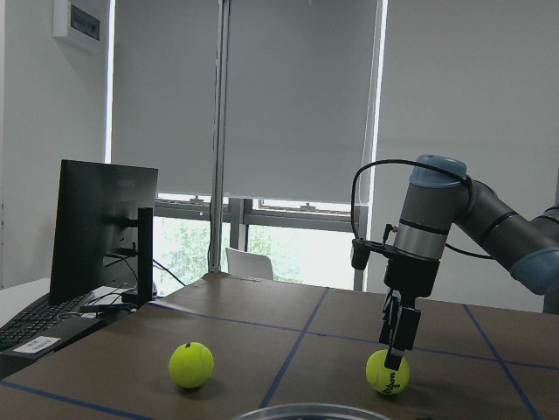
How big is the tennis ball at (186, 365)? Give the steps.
Actual size ≈ 6.8 cm
Edge pixels: (169, 365), (213, 365)
Size in the image = 213 - 169 = 44 px
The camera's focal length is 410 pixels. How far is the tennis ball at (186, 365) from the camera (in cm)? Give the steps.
Distance = focal length * actual size / size in the image = 410 * 6.8 / 44 = 63.4 cm
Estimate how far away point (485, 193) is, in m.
0.604
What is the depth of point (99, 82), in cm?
253.6
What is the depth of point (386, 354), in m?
0.642
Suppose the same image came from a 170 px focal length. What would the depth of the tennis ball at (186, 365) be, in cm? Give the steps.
Distance = focal length * actual size / size in the image = 170 * 6.8 / 44 = 26.3 cm
